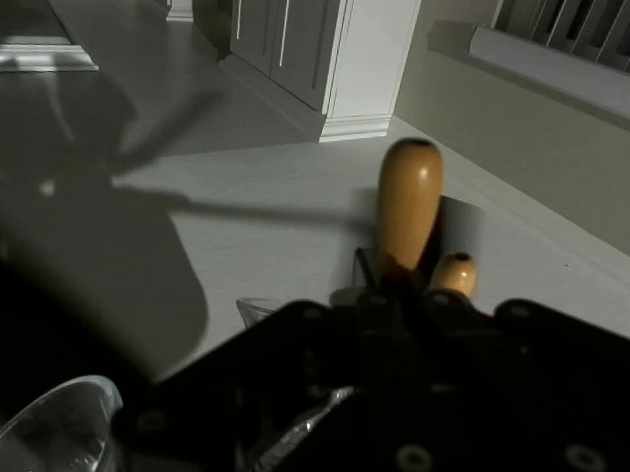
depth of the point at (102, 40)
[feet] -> 7.7 feet, roughly.
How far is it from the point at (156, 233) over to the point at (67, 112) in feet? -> About 2.5 feet, straight-line.
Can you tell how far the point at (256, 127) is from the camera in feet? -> It's roughly 5.8 feet from the lens.
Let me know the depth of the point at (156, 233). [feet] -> It's roughly 3.8 feet from the lens.
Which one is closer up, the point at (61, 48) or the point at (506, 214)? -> It's the point at (506, 214).
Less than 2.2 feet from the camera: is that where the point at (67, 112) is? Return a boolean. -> false
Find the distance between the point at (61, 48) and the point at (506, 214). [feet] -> approx 6.1 feet
